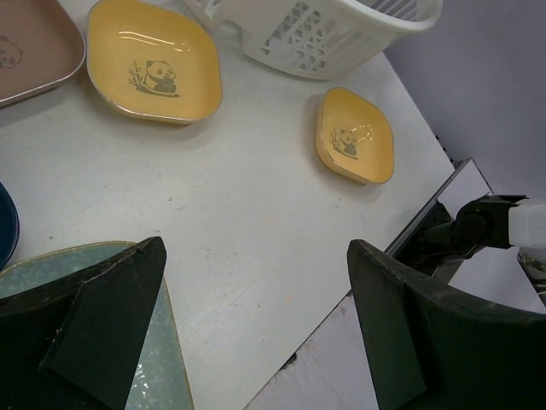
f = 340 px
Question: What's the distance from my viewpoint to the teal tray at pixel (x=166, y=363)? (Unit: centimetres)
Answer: 29.8

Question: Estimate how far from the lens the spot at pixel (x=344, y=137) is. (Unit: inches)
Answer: 21.0

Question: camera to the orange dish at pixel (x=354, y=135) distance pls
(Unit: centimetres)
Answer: 54.6

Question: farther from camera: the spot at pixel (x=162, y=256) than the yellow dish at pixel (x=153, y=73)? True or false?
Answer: false

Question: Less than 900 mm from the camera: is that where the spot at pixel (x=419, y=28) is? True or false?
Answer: true

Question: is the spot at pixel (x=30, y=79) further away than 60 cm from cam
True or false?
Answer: false

